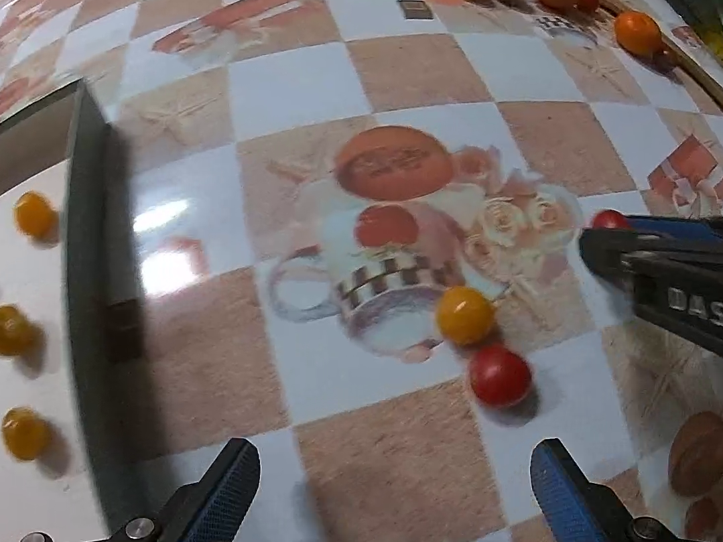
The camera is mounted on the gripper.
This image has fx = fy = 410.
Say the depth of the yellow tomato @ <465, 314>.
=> 14.3 centimeters
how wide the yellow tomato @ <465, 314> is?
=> 2.2 centimeters
